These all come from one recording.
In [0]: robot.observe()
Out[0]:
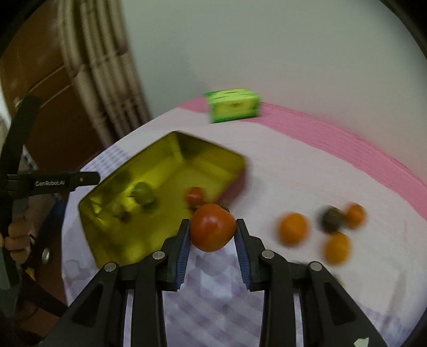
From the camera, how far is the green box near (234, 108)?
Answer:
37.6 cm
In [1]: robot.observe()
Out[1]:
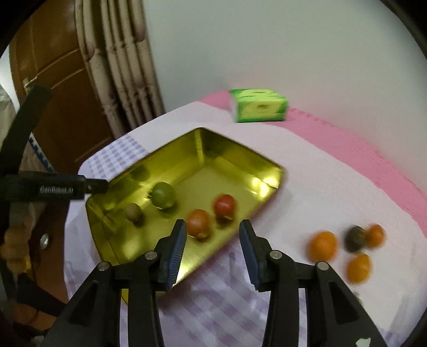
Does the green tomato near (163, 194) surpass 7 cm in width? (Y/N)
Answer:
N
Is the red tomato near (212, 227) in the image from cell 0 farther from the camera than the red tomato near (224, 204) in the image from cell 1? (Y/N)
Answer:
N
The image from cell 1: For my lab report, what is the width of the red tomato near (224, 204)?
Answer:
2.8 cm
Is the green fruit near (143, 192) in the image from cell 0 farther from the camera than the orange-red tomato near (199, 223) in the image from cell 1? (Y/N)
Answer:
Y
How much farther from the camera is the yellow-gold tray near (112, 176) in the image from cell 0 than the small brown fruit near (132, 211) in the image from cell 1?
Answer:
4.0 cm
